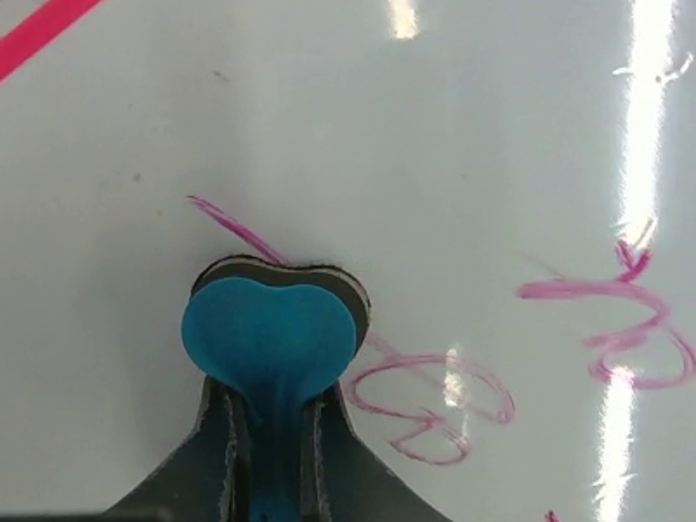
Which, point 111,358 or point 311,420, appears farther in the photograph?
point 111,358

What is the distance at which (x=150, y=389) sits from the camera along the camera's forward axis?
0.164m

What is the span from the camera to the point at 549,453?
0.182 metres

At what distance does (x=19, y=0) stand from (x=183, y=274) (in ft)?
0.537

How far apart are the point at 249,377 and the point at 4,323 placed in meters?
0.073

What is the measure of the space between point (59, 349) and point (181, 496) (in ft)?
0.292

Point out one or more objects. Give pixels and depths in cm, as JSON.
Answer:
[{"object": "blue heart-shaped eraser", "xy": [276, 330], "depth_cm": 12.1}]

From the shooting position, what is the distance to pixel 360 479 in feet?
0.306

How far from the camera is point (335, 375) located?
12.2 cm

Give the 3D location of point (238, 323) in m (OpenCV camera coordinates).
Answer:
(-0.020, 0.011, 0.121)

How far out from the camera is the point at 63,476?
0.162 metres

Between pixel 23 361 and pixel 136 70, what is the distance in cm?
7.4

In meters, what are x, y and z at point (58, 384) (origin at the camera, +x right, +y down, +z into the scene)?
(-0.071, 0.030, 0.159)

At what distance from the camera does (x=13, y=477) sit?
15.9 centimetres

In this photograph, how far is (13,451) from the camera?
15.9 cm

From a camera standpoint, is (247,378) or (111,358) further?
(111,358)

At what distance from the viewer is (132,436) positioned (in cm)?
16.5
